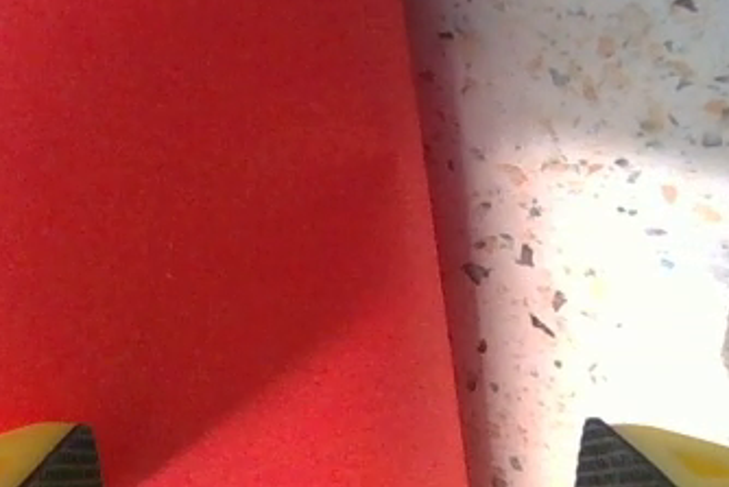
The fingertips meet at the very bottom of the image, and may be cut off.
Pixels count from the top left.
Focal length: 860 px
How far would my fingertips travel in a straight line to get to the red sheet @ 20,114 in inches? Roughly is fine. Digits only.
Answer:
2
